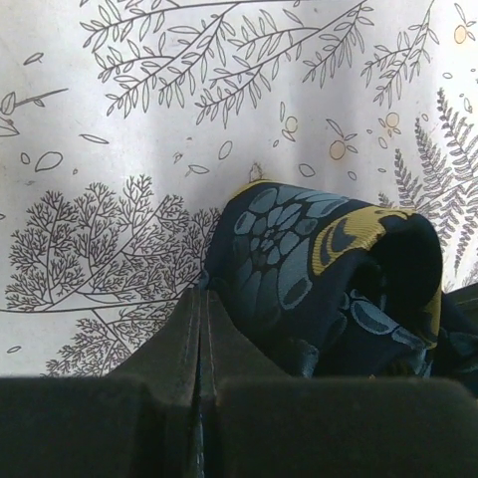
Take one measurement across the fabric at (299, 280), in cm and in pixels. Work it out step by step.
Real size ≈ 8.5 cm
Edge pixels: (205, 262), (461, 313)
Apparent size = √((461 − 205)² + (313 − 262)²) = 261 px
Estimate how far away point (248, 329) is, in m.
0.118
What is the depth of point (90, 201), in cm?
13.2
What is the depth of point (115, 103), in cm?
12.9
